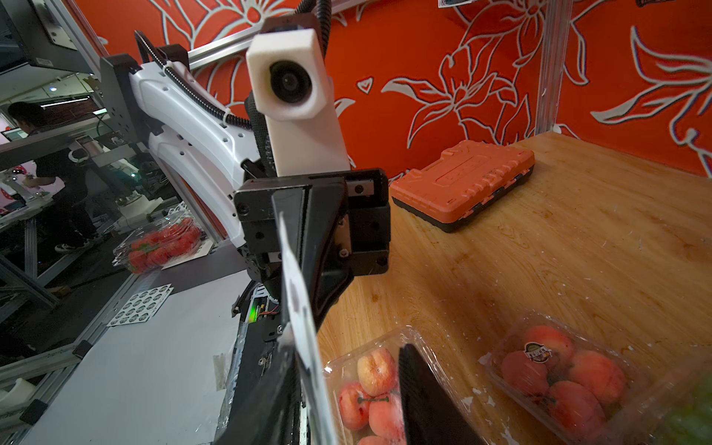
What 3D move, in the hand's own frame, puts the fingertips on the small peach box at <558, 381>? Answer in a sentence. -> The fingertips will meet the small peach box at <558, 381> after a gripper-frame move of 0.21 m to the right, 0.16 m down and 0.09 m forward.
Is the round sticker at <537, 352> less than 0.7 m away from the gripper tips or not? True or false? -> true
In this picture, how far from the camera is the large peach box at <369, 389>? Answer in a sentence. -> The distance between the lens and the large peach box at <369, 389> is 0.26 m.
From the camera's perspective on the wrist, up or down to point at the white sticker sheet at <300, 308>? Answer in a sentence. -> In my own camera frame, to point at the white sticker sheet at <300, 308> I have to go up.
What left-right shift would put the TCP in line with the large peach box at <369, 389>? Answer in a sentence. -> The left/right displacement of the large peach box at <369, 389> relative to the tool tip is 0.02 m to the right.
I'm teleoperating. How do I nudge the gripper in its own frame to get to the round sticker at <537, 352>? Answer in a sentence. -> The hand-frame displacement from the fingertips to the round sticker at <537, 352> is 0.20 m to the right, 0.15 m down and 0.11 m forward.
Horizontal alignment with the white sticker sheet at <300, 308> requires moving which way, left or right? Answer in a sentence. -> Relative to the end effector, the white sticker sheet at <300, 308> falls on the left.
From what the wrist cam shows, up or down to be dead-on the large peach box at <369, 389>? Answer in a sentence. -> To line up on the large peach box at <369, 389>, the camera view shows the gripper should go down.
